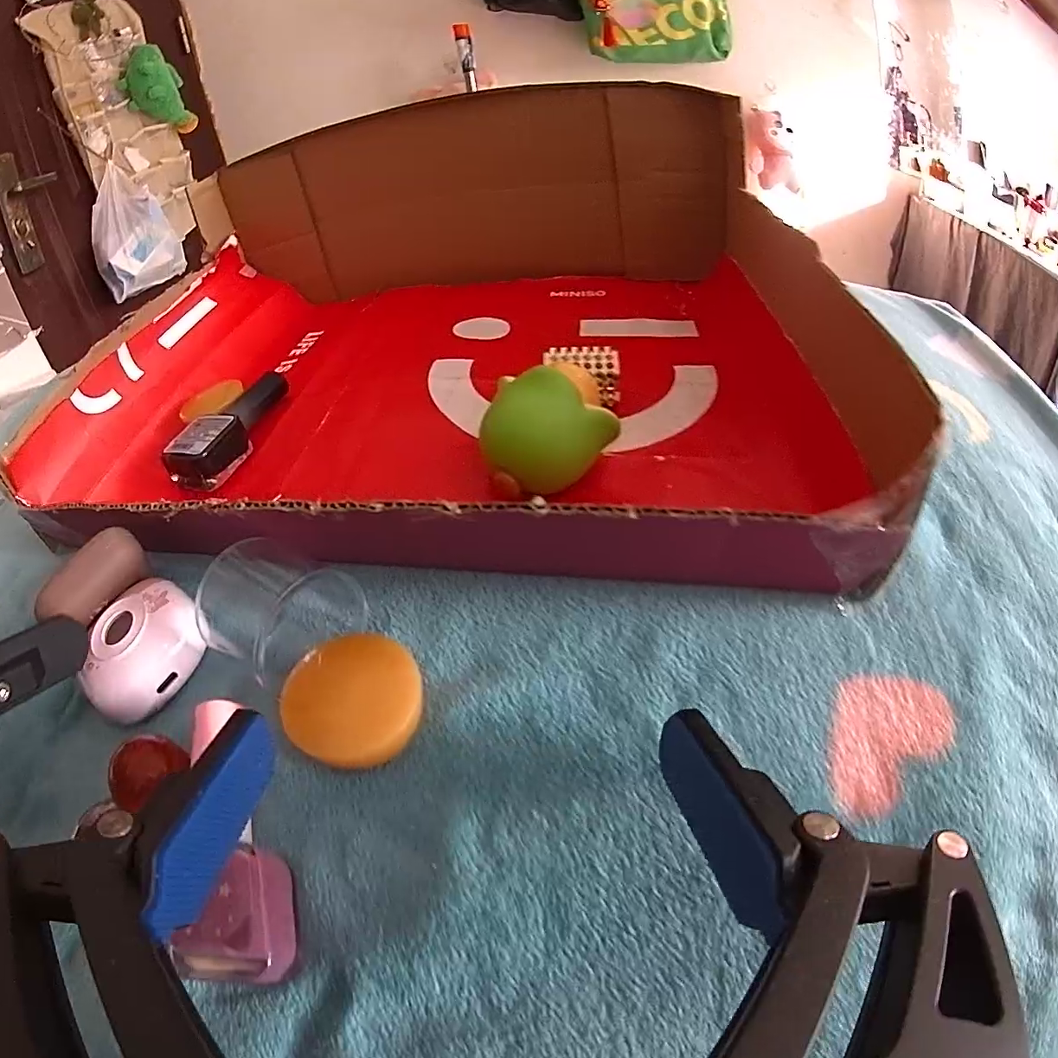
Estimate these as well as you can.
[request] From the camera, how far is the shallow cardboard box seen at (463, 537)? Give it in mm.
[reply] about 142 mm
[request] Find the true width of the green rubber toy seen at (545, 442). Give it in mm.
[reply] about 45 mm
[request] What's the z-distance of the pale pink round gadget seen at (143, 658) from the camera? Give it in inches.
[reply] about 5.5 in
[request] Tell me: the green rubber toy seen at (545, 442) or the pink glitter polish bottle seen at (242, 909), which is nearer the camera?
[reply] the pink glitter polish bottle
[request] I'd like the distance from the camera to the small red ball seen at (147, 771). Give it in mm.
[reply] about 116 mm
